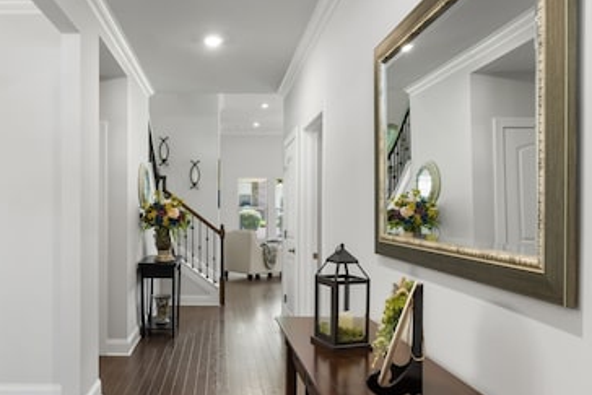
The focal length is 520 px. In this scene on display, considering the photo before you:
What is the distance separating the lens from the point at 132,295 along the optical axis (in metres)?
4.77

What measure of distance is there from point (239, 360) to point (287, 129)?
267 cm

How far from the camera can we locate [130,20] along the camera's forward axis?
3738 millimetres

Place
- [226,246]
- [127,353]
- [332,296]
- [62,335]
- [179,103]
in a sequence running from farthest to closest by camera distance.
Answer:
[226,246] > [179,103] > [127,353] > [62,335] > [332,296]

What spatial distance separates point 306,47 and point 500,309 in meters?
3.25

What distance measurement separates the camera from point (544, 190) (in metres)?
1.24

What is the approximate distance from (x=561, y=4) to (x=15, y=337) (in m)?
3.32

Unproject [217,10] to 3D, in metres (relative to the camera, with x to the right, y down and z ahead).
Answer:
(-0.56, -1.30, 3.63)

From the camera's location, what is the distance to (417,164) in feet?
6.38

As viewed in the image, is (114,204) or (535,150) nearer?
(535,150)

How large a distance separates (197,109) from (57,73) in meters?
5.07

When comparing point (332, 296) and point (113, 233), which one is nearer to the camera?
point (332, 296)

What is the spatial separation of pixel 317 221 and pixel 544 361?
3424 millimetres

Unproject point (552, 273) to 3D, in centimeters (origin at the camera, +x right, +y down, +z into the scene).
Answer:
(53, 16, 120)

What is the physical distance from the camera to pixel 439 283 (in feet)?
5.92

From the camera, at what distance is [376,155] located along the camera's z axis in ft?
7.71

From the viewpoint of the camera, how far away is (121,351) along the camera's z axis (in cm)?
443

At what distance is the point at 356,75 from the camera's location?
9.24 ft

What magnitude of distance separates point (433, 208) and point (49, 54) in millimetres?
2671

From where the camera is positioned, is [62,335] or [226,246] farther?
[226,246]

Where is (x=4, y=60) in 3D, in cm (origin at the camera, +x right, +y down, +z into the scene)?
(-189, -89, 317)

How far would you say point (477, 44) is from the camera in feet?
5.03

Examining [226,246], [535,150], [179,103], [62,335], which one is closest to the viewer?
[535,150]
